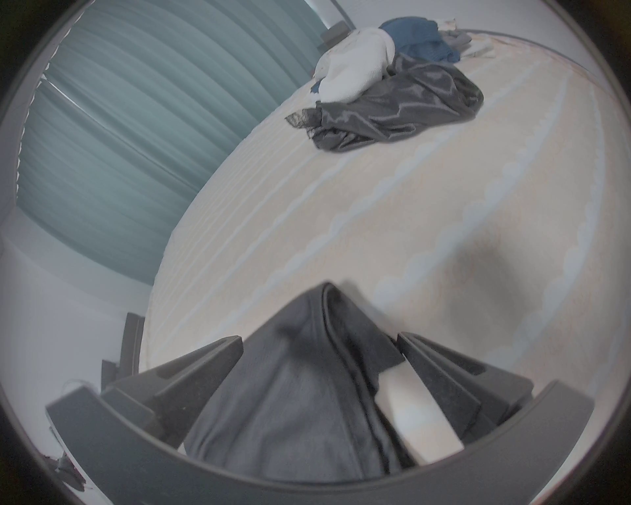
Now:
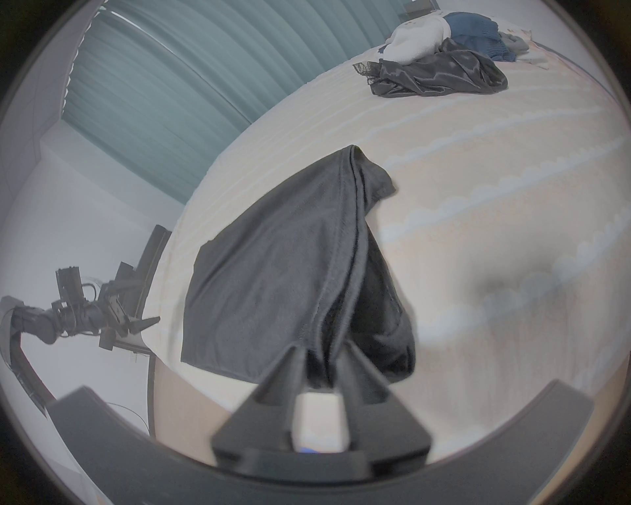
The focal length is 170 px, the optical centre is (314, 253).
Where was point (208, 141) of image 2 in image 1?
[159, 217]
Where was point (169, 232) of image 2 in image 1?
[142, 318]
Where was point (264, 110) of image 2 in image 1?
[208, 174]
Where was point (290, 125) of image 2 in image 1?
[232, 201]
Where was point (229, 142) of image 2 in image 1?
[180, 213]
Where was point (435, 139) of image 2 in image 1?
[440, 233]
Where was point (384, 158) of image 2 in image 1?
[374, 284]
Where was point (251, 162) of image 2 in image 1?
[200, 257]
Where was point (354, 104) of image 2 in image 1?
[298, 168]
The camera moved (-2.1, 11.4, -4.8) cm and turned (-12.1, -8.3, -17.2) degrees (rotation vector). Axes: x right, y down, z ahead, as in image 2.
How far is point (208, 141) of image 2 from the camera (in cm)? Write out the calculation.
Same point in image 1: (159, 217)
Lens distortion: too large to triangulate
Depth ≈ 137.1 cm
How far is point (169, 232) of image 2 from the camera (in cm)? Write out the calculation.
Same point in image 1: (142, 318)
Lens distortion: too large to triangulate
Depth ≈ 184.2 cm
